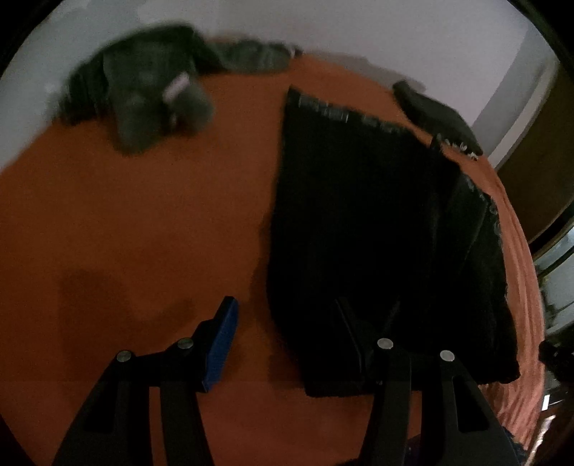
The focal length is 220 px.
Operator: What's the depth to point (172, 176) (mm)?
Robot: 219 millimeters
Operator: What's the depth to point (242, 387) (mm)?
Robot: 133 millimeters
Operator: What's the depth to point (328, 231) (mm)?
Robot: 217 millimeters
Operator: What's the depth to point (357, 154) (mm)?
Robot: 307 millimeters
